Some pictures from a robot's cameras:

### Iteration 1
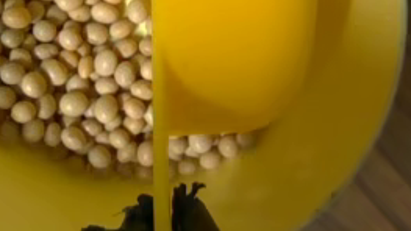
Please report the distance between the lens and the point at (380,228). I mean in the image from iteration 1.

21.4 cm

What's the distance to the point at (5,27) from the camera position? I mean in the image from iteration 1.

15.5 cm


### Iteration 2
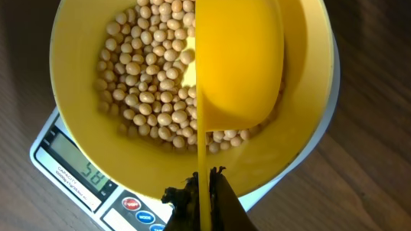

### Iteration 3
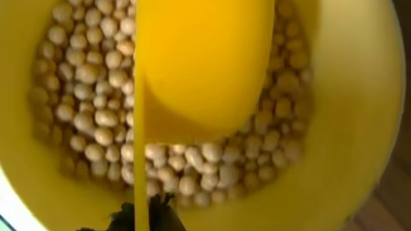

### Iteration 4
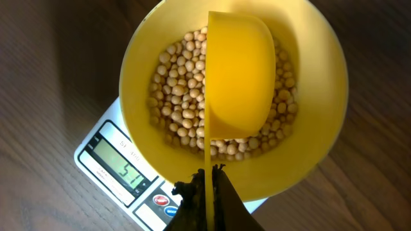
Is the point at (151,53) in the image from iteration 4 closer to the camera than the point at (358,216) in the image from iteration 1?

yes

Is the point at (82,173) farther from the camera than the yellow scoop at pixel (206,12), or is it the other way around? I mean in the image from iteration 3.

the point at (82,173)

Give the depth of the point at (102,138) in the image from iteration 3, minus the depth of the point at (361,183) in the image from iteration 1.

-6.6 cm

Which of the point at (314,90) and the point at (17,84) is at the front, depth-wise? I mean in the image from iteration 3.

the point at (17,84)

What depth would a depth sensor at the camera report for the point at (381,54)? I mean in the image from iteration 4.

17.7 cm

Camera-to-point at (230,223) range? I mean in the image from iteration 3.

14.4 cm

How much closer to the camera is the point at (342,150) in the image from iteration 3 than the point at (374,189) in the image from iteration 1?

7.1 cm

